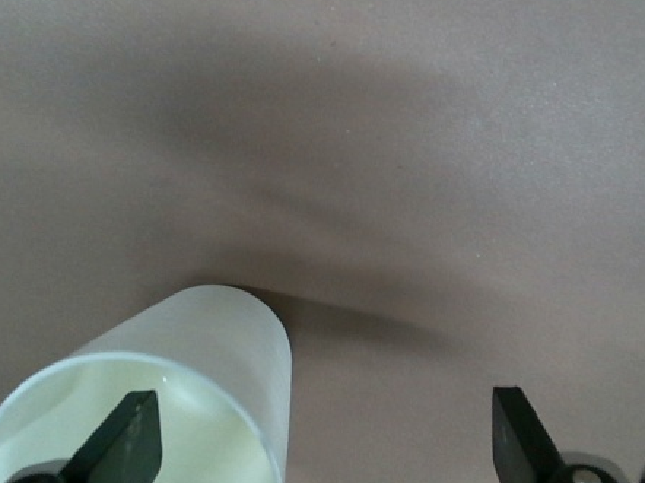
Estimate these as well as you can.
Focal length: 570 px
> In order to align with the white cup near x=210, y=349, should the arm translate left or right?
Confirmed: left.
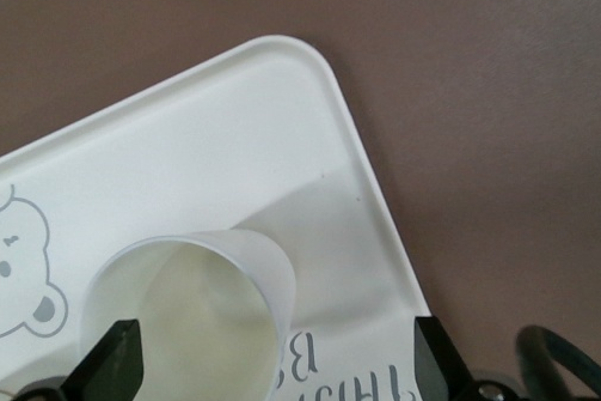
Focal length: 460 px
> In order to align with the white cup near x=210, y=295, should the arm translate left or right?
Confirmed: left.
